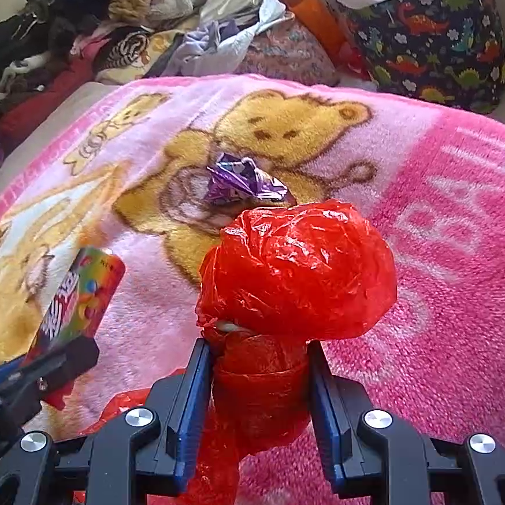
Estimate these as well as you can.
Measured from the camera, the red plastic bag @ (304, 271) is four inches away.
